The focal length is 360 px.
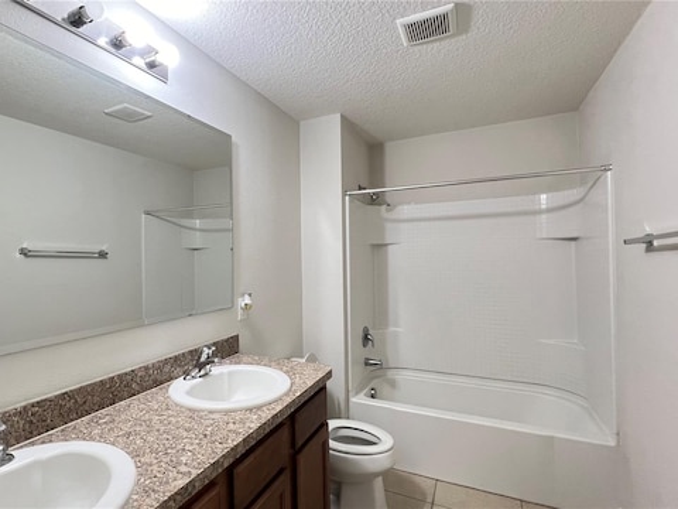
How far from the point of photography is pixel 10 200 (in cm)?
87

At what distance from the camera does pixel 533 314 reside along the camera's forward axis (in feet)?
9.30

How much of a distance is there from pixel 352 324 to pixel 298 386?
122cm

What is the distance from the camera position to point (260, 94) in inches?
82.2

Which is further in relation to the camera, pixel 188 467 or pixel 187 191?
pixel 187 191

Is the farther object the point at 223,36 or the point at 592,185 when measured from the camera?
the point at 592,185

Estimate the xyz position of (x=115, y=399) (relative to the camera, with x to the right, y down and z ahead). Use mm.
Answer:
(-772, 497, 1128)

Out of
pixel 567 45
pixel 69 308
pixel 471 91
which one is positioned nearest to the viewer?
pixel 69 308

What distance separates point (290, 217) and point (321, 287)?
54 centimetres

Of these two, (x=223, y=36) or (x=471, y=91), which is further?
(x=471, y=91)

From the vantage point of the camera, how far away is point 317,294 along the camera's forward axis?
99.4 inches

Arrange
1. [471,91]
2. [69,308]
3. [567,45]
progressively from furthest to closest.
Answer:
[471,91] → [567,45] → [69,308]

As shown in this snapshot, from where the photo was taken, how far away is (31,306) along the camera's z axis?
0.93 meters

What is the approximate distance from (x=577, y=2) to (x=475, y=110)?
1083 mm

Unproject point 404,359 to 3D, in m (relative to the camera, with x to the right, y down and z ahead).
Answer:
(0.52, 0.88, 3.07)

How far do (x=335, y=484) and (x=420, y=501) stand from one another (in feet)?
1.57

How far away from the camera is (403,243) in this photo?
3.09 meters

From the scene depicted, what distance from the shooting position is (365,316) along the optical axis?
288cm

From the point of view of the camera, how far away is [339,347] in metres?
2.46

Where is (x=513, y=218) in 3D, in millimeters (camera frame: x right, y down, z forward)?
(1281, -271, 2879)

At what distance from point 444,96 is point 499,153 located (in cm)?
88

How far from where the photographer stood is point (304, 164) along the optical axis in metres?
2.57

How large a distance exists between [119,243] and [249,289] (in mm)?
811
